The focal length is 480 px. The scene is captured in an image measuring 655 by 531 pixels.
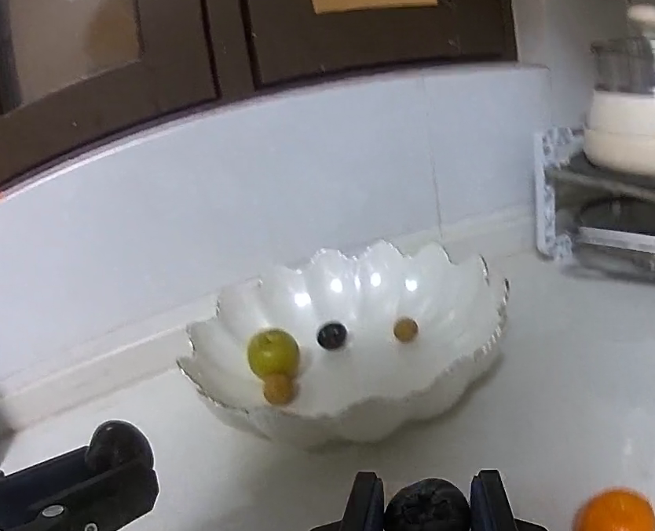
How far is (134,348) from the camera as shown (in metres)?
0.513

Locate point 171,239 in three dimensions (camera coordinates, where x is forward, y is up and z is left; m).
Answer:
(0.506, 0.032, 0.169)

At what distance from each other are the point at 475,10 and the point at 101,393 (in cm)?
67.0

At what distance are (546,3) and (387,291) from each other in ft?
1.434

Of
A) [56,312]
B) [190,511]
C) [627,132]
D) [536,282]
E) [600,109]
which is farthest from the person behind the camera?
[536,282]

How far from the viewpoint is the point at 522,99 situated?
0.564 m

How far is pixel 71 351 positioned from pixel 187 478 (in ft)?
0.822

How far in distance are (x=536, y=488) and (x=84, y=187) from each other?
49.4 cm

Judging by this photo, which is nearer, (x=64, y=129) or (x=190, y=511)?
(x=190, y=511)

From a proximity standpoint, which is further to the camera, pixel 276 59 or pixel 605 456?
pixel 276 59

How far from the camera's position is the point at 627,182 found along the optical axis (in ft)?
1.358

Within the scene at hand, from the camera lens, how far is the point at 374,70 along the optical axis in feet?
1.888

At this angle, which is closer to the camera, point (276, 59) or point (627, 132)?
point (627, 132)

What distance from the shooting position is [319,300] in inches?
20.53

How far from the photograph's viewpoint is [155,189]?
48.6 cm

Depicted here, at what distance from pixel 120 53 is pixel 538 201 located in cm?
53.1

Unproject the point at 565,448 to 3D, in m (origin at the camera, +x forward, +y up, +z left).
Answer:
(0.287, -0.124, -0.163)

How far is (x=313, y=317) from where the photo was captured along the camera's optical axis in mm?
514

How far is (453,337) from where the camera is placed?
41.8 cm

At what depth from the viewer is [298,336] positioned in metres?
0.499

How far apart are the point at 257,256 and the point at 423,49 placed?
1.105 feet

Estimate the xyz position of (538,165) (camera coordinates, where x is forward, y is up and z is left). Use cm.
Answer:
(52.0, 12.5, -23.8)

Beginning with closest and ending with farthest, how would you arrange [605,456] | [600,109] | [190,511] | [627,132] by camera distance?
1. [605,456]
2. [190,511]
3. [627,132]
4. [600,109]
